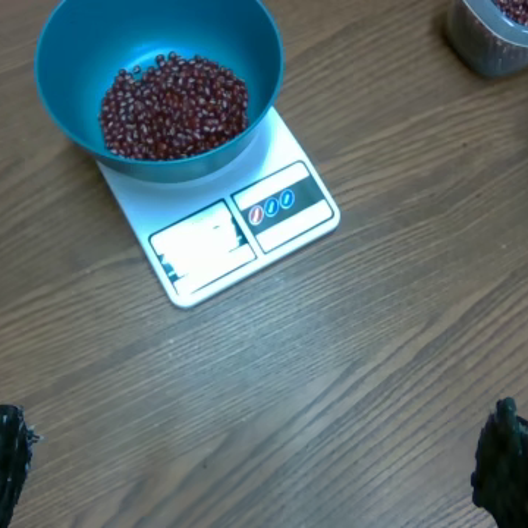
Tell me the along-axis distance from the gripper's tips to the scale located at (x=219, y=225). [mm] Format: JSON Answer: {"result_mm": 279}
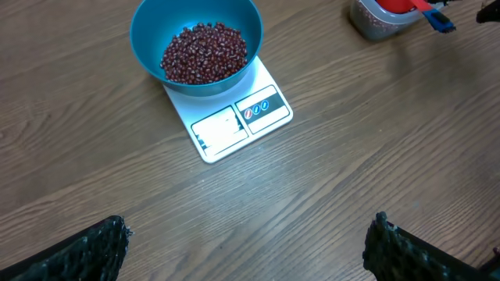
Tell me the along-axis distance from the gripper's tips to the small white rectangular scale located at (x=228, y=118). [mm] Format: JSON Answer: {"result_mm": 280}
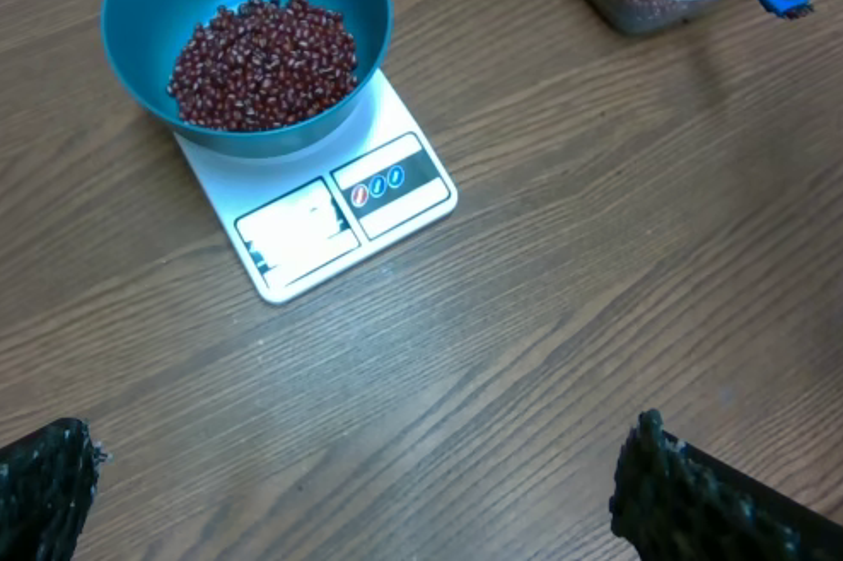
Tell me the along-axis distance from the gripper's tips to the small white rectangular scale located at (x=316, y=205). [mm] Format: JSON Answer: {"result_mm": 279}
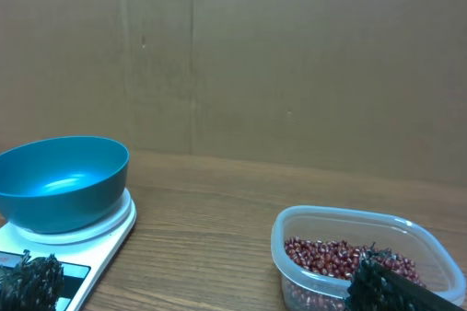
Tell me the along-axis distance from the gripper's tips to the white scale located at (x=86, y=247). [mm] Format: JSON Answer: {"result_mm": 197}
